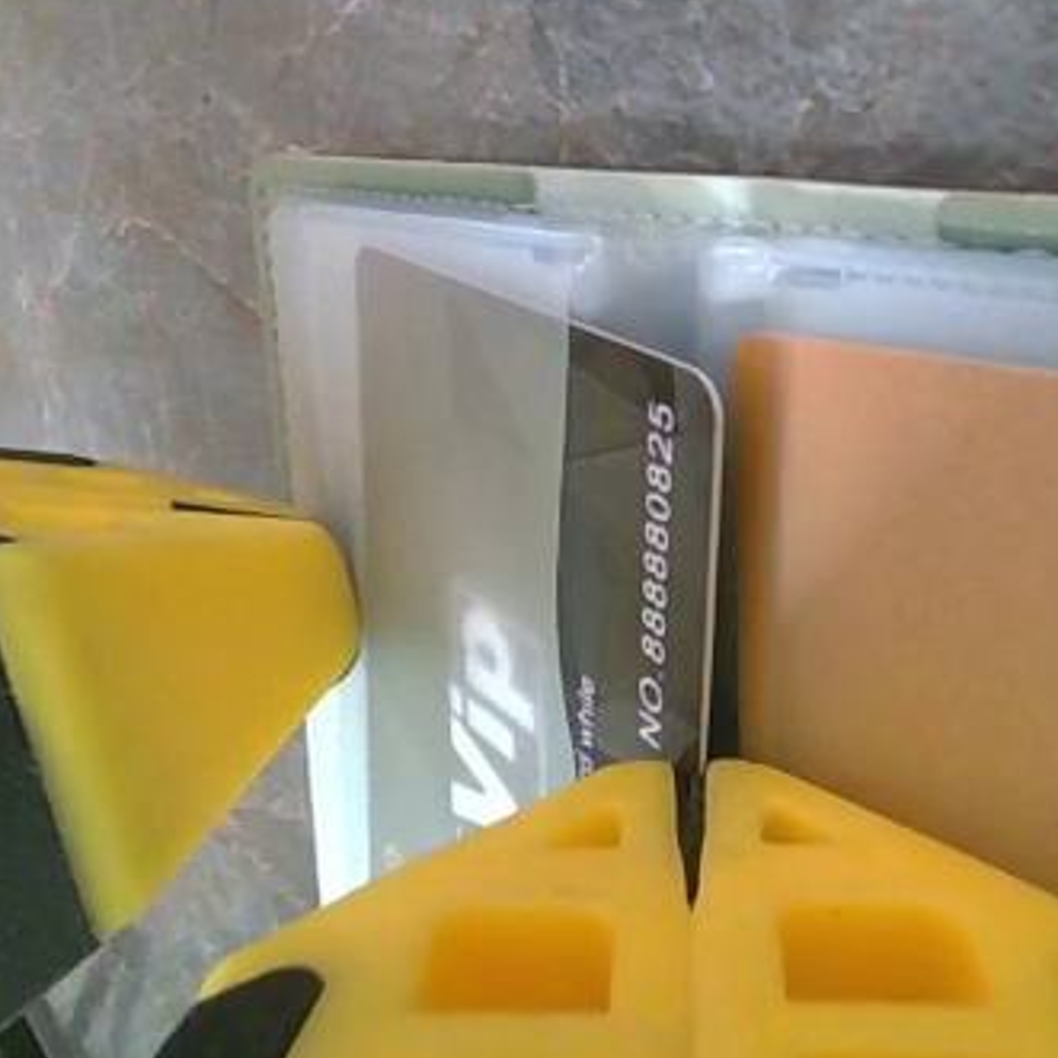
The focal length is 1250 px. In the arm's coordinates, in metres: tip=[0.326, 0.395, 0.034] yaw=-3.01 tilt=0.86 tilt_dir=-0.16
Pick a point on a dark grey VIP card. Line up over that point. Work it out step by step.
Dark grey VIP card: pixel (640, 560)
Going straight down, the gripper lands at: (821, 764)
Offset right in the image ~ -0.007 m
Offset up in the image ~ 0.019 m
Image right, in the arm's axes = (cos(yaw), sin(yaw)) = (cos(-3.01), sin(-3.01)) = (-0.991, -0.131)
Image up, in the arm's axes = (-sin(yaw), cos(yaw)) = (0.131, -0.991)
Move = offset right * image right + offset up * image up = -0.007 * (-0.991, -0.131) + 0.019 * (0.131, -0.991) = (0.009, -0.018) m
New position = tip + move = (0.326, 0.395) + (0.009, -0.018) = (0.335, 0.377) m
Distance to move = sqrt(0.009**2 + (-0.018)**2) = 0.02012 m
Lined up to begin with (within 0.02 m)? 0.02012 >= 0.02, so no
